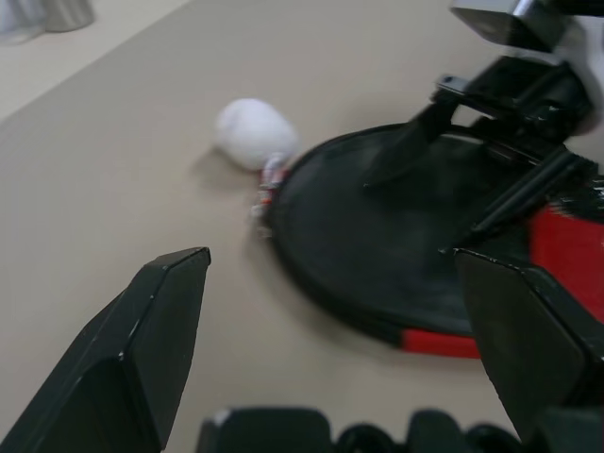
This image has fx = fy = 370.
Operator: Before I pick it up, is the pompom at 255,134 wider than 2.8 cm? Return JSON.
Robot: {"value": true}
